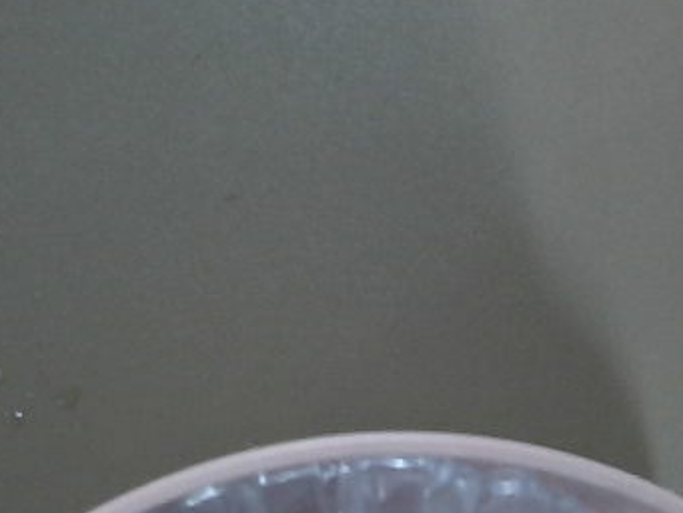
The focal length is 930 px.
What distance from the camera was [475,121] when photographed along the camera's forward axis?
0.241m

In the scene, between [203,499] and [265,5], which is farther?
[265,5]

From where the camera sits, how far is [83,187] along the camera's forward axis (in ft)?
0.775

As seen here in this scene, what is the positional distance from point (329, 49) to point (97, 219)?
73mm

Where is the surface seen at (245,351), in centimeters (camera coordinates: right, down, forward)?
(-2.5, 2.5, 23.8)

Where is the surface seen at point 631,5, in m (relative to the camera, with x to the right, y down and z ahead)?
(0.074, -0.064, 0.243)

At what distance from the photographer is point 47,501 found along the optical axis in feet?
0.774

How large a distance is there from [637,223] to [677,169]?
0.017 m

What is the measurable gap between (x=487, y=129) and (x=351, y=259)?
4.8 centimetres

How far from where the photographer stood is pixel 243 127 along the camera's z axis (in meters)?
0.238

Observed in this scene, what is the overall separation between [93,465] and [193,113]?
94mm

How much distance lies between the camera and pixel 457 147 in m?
0.241

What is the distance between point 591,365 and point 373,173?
77 millimetres

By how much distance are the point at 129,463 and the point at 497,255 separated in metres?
0.110

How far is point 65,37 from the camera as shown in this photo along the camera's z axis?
236 millimetres

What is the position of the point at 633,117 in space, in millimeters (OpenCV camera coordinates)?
(76, -36, 243)

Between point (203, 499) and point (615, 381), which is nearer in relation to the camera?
point (203, 499)

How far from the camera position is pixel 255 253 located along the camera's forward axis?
23.8 cm

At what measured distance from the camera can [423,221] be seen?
0.789 ft

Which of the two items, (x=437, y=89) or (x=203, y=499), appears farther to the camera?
(x=437, y=89)

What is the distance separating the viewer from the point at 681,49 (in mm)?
243
